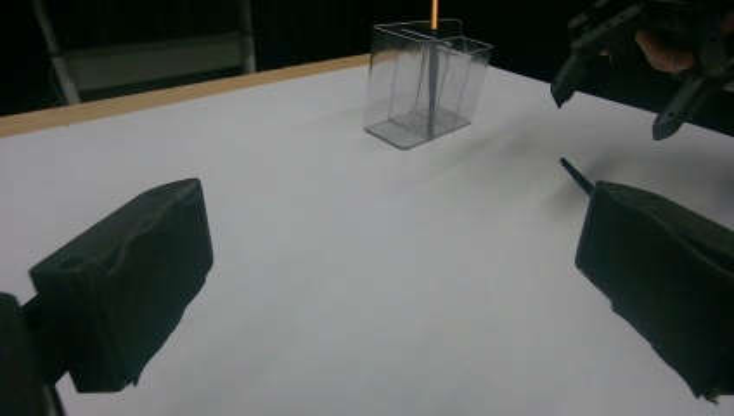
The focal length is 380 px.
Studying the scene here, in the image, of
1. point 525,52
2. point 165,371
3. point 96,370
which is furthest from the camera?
point 525,52

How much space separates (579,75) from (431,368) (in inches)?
10.76

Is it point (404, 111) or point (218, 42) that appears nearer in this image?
point (404, 111)

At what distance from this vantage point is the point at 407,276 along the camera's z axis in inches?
9.22

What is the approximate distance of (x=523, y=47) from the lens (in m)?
0.94

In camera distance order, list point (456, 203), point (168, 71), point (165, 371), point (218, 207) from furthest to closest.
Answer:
point (168, 71) → point (456, 203) → point (218, 207) → point (165, 371)

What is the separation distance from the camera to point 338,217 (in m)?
0.28

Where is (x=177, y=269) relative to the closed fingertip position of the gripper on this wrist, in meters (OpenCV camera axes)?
(-0.043, 0.017, -0.033)

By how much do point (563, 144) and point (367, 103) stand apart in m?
0.22

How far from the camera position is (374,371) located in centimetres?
18.1

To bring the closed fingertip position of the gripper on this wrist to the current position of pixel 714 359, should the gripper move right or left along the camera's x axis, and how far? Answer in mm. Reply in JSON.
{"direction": "right", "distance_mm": 51}

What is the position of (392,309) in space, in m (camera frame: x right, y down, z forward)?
(0.014, 0.057, 0.212)

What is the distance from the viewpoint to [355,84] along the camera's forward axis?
1.697ft

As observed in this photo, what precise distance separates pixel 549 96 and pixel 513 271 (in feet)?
1.33

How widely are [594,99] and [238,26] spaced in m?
1.75

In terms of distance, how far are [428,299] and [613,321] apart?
0.362 ft

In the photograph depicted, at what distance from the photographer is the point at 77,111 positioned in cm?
40.8

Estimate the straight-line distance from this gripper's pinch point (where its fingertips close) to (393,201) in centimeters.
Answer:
19.1

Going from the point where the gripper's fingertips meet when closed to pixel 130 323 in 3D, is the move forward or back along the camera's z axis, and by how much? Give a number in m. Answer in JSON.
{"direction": "back", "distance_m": 0.045}

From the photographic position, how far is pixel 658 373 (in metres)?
0.20

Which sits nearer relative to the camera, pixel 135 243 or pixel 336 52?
pixel 135 243

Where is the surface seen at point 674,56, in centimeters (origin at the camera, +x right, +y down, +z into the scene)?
(25.2, -12.4, 30.5)

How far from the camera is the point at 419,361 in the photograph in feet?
0.61

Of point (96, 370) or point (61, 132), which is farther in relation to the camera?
point (61, 132)

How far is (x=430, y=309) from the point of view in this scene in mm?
215

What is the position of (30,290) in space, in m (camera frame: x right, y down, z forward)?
(-0.179, 0.043, 0.198)

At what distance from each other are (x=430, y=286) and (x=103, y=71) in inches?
67.49
